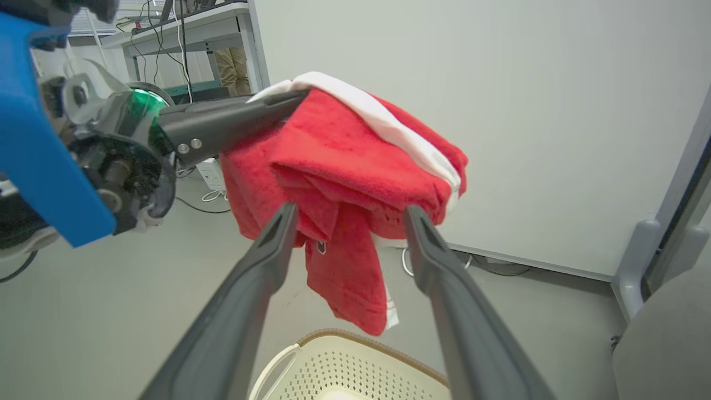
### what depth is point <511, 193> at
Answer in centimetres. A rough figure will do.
~64 centimetres

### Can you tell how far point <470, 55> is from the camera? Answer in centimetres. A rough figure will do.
~55 centimetres

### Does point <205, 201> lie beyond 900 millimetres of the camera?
yes

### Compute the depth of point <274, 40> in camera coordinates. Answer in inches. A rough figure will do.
~29 inches

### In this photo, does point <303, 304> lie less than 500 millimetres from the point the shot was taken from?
no

